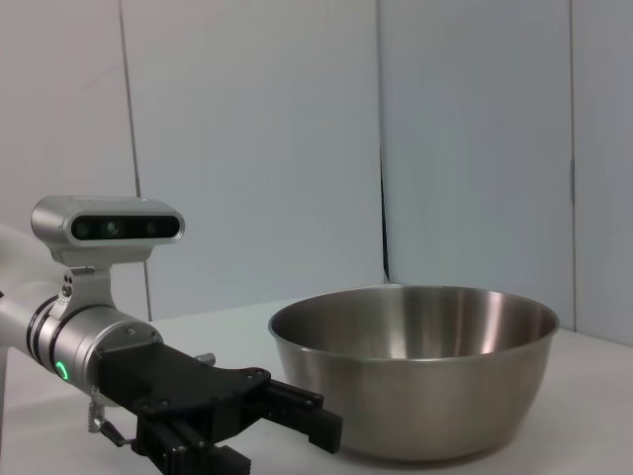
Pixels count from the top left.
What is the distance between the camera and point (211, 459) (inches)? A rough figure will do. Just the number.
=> 11
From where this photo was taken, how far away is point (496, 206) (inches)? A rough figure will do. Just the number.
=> 32
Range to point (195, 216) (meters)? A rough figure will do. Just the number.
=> 0.89
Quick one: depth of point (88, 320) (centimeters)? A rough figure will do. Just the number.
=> 38
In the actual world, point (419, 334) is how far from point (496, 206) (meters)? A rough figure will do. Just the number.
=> 0.32
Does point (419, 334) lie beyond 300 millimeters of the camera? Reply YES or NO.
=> YES
